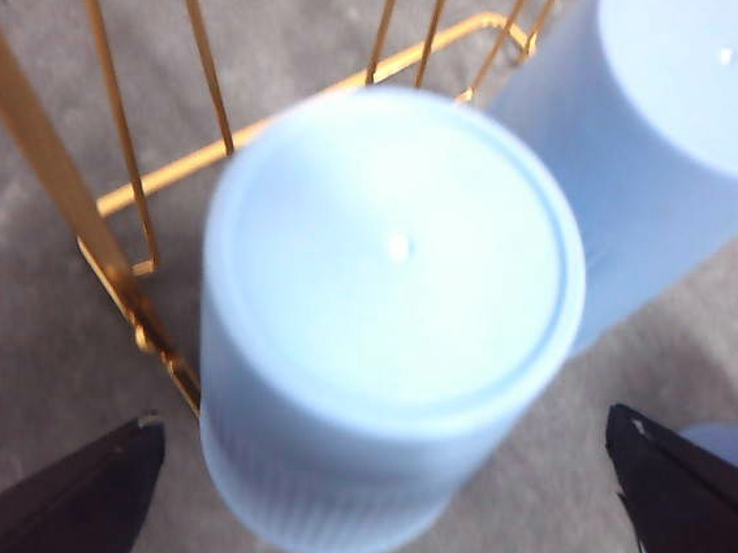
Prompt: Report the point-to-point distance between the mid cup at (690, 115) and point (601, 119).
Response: 15 millimetres.

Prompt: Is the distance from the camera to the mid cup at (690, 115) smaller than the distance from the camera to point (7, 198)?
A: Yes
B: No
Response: A

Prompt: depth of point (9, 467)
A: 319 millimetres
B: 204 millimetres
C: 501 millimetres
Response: B

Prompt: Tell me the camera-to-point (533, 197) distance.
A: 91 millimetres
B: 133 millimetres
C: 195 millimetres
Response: A

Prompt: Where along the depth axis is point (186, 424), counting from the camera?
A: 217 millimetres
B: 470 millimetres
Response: A

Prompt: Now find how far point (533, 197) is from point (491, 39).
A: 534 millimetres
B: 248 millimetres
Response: B

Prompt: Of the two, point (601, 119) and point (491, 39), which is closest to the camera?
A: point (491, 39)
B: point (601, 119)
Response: B

